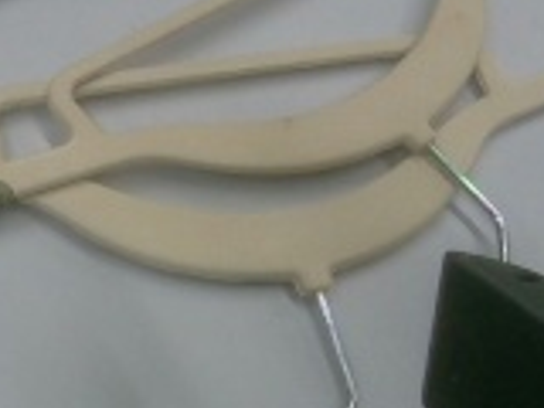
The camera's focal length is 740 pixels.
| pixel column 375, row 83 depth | 234 mm |
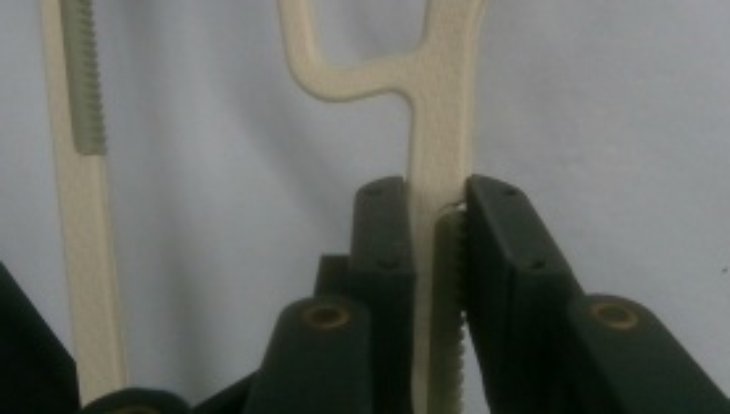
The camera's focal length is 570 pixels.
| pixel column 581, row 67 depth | 157 mm |
